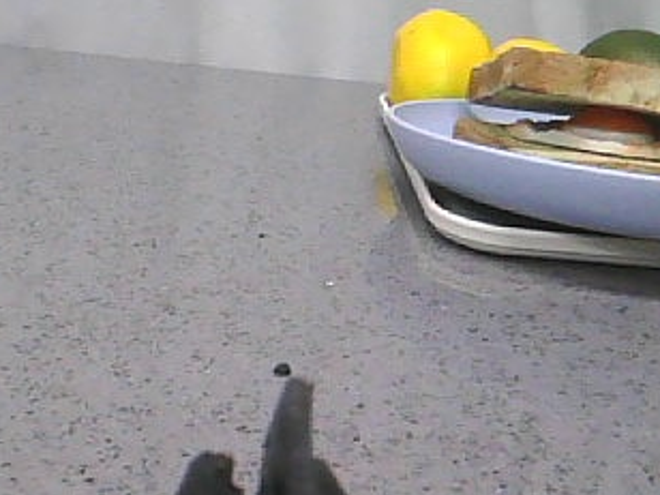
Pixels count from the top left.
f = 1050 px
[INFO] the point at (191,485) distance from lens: 11.2 centimeters
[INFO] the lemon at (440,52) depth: 63.3 centimeters
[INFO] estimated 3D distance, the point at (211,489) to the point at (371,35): 69.7 centimeters
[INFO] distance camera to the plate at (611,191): 41.6 centimeters
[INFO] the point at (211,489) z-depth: 11.1 centimeters
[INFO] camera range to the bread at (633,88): 47.7 centimeters
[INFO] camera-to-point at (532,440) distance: 31.9 centimeters
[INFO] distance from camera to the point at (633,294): 44.3 centimeters
